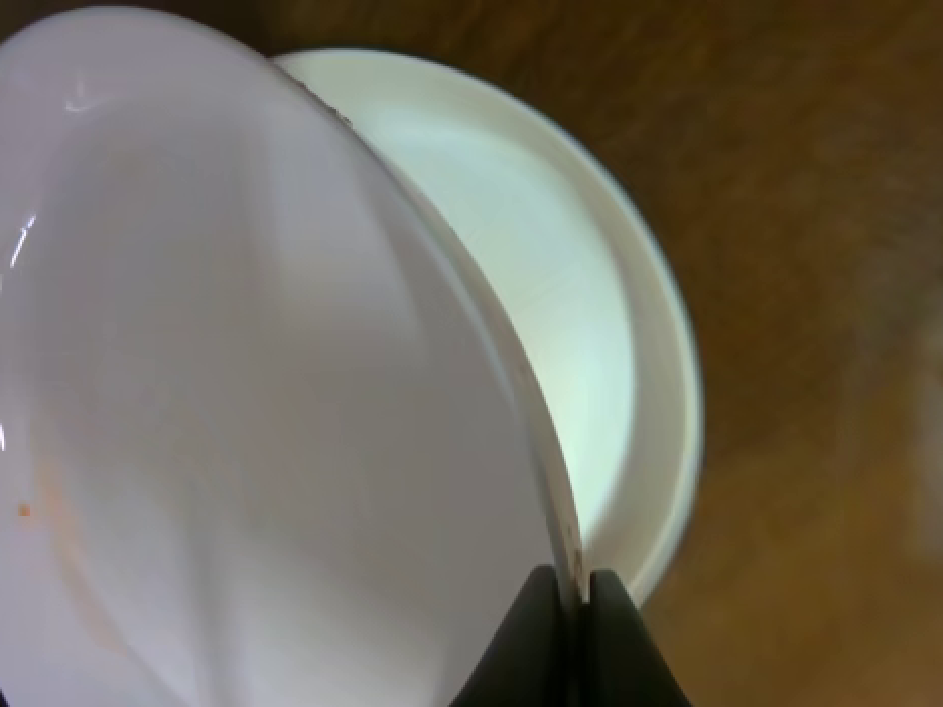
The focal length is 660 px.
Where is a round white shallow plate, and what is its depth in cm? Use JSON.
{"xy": [530, 202], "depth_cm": 18.4}
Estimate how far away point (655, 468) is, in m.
0.192
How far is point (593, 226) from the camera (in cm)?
18.2
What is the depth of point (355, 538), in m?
0.130
